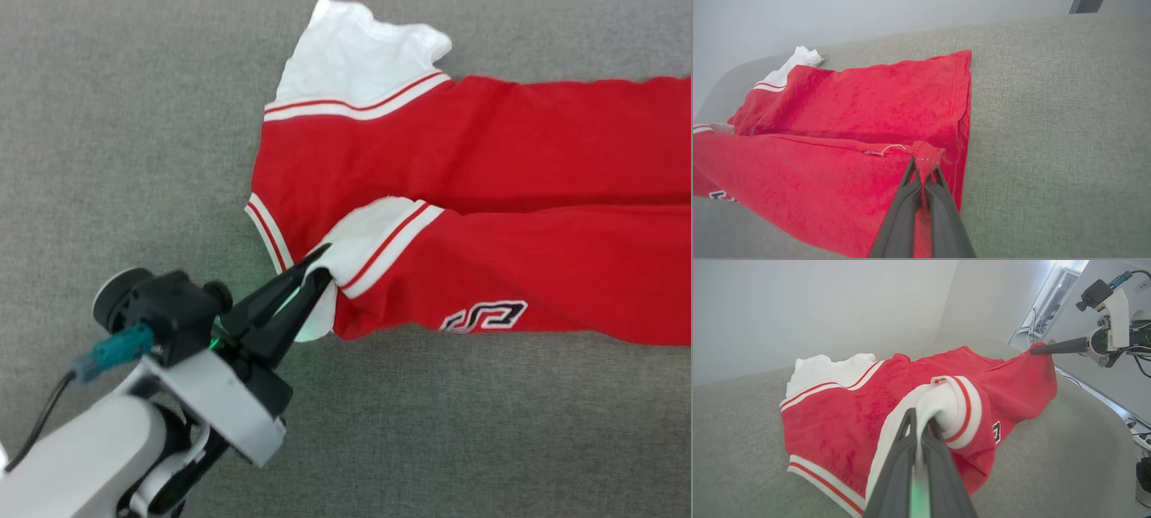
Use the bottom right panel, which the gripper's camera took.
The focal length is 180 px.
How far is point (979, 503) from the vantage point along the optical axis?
6.85 inches

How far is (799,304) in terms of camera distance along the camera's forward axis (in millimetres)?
364

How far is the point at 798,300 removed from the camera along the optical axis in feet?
1.169

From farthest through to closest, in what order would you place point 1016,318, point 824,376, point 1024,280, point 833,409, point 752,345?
point 1016,318, point 1024,280, point 752,345, point 824,376, point 833,409

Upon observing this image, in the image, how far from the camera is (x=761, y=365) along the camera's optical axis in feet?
1.259

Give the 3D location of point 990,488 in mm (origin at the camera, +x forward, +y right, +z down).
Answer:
(189, 75, 100)

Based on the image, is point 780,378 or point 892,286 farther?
point 892,286

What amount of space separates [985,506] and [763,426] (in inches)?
9.69

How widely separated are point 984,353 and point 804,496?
0.466m

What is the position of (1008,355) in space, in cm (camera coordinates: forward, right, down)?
(50.6, 25.2, -12.1)

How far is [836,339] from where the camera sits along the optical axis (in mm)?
463

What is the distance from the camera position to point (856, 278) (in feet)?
1.327

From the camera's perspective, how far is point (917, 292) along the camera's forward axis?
54.0 centimetres

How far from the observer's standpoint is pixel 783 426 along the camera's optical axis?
18.4cm

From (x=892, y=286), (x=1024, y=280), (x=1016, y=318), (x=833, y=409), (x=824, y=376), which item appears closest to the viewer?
(x=833, y=409)

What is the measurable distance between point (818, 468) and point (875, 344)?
0.466m

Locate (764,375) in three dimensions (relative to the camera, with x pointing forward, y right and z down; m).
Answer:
(0.242, -0.225, -0.031)

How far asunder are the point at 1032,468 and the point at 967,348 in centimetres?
30.2

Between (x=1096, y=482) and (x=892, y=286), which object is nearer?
(x=1096, y=482)

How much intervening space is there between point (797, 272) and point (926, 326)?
42.1cm

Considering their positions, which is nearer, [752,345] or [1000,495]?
[1000,495]

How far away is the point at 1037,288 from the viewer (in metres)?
1.090

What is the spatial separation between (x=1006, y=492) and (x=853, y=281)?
19.78 inches
